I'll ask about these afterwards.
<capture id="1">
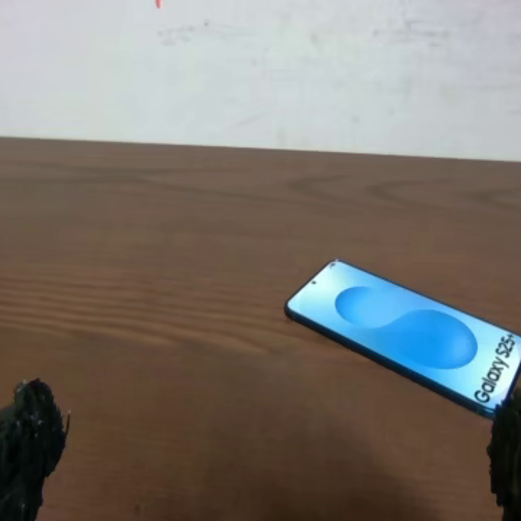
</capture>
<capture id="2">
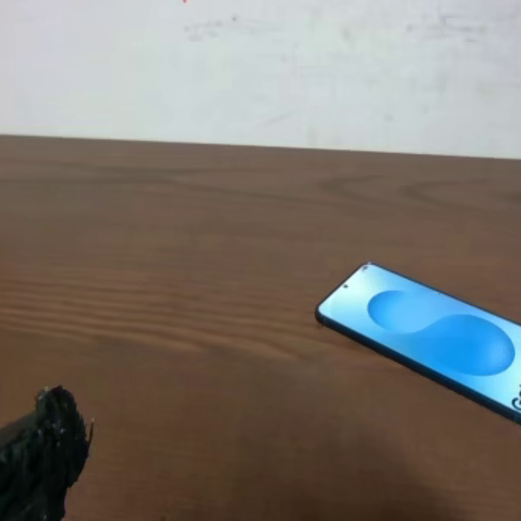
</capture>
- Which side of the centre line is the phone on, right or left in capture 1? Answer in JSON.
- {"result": "right"}
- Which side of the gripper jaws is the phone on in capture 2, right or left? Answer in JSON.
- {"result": "right"}
